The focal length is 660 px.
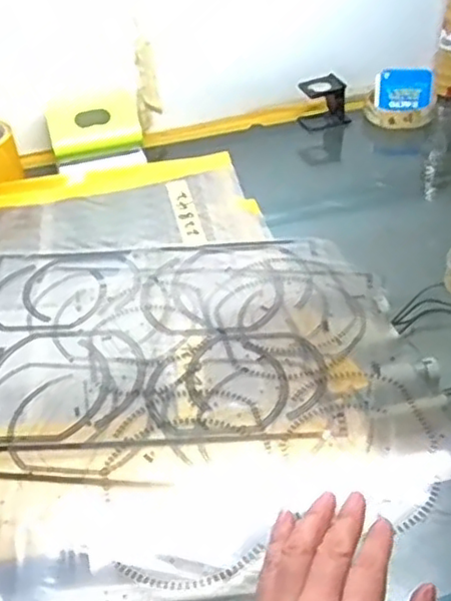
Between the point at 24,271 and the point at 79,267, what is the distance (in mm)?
51

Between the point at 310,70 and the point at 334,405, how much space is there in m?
0.698

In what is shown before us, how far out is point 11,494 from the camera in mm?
416

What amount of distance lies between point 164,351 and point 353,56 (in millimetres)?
630

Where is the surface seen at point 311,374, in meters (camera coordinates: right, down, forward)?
(0.062, 0.054, 0.482)

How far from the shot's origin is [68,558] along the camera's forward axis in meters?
0.386

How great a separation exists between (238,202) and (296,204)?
0.905 ft

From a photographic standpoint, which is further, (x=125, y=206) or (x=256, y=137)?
(x=256, y=137)

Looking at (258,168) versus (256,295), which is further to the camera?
(258,168)

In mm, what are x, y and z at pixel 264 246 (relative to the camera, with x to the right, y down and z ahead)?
(35, -49, 612)

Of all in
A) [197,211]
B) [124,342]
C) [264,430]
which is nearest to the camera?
[264,430]

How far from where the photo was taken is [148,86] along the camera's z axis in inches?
31.62

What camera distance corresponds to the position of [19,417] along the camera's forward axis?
0.465m

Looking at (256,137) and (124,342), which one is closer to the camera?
(124,342)

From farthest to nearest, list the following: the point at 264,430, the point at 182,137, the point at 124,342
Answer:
1. the point at 182,137
2. the point at 124,342
3. the point at 264,430

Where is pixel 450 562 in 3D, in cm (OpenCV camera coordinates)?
(19.3, 22.5, 56.6)

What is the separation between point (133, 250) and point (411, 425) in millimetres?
319

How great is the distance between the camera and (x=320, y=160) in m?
0.879

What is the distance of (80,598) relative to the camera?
0.366 meters

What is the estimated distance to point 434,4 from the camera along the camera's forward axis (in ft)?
2.742

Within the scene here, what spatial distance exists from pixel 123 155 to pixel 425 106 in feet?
1.218

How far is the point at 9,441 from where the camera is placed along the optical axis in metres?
0.449

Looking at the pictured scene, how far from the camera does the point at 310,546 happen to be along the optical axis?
34.7 cm
